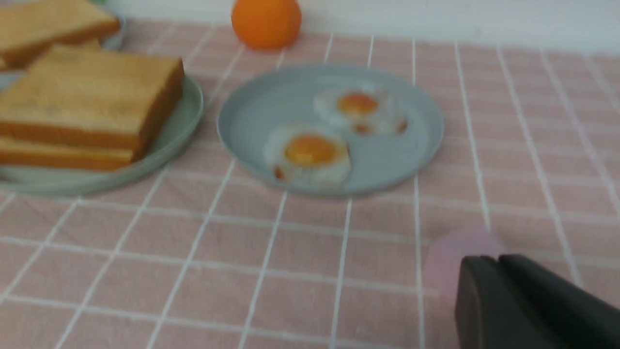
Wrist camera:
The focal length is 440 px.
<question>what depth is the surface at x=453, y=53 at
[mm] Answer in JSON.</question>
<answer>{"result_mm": 495}</answer>
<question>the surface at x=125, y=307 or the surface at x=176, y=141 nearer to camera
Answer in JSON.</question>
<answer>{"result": "surface at x=125, y=307"}</answer>
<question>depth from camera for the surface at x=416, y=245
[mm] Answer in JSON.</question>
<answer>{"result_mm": 288}</answer>
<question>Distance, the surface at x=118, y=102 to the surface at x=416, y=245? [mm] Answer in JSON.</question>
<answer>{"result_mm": 241}</answer>
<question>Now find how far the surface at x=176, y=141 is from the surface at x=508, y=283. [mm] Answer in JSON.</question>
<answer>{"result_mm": 280}</answer>
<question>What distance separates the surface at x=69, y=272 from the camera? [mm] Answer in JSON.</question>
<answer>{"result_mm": 268}</answer>
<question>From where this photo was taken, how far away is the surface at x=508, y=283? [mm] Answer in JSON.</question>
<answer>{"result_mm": 100}</answer>
